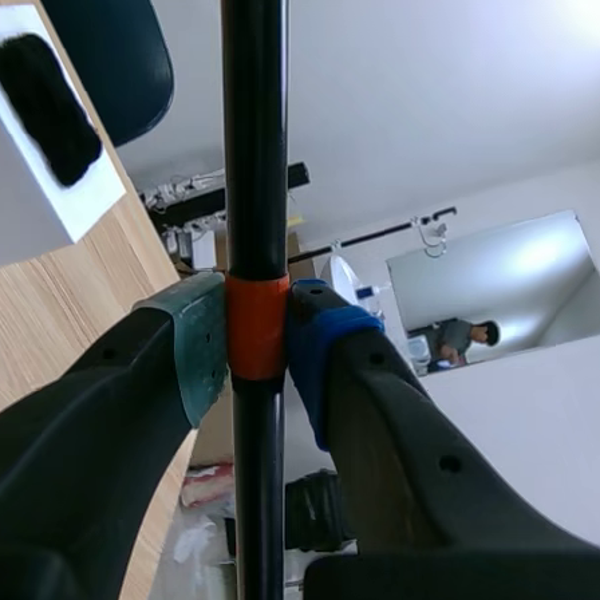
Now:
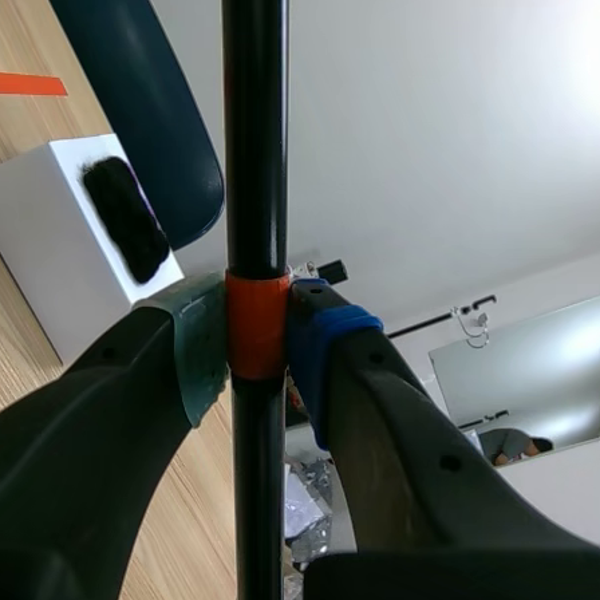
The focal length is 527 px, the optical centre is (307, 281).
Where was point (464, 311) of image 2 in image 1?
[424, 221]
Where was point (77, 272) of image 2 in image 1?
out of view
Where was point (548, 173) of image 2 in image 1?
[521, 82]
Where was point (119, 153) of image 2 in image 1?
[38, 28]
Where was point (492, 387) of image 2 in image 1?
[444, 296]
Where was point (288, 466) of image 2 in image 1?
hidden
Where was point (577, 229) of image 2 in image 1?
[544, 143]
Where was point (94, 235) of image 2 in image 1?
[6, 127]
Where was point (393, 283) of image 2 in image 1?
[355, 188]
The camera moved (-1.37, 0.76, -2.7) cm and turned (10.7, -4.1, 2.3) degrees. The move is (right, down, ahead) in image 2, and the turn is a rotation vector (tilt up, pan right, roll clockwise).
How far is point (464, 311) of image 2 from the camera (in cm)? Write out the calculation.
In image 1: (424, 221)
Lens distortion: small
With the camera's turn undone = (424, 221) rotated by (-10.7, 4.1, -2.3) degrees = (463, 314)
Shift in y = 314 - 311 = 3 px, too small to triangulate
Depth by eye ≈ 258.7 cm
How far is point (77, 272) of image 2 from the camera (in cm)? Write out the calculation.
In image 1: out of view, so can't triangulate
Depth by eye ≈ 38.4 cm
